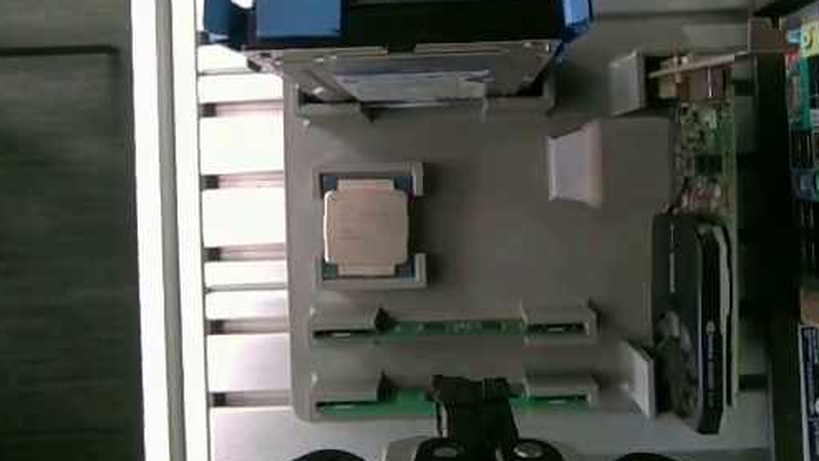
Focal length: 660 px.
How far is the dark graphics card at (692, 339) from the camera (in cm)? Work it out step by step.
Actual size ≈ 9.2 cm
Endpoints: (692, 216), (692, 428)
Size in the image = 428 − 216 = 212 px
Distance from the camera = focal length × actual size / size in the image = 660 × 9.2 / 212 = 28.6 cm
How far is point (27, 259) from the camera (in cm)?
122.0
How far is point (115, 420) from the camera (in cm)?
119.3
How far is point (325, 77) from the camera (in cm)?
24.6
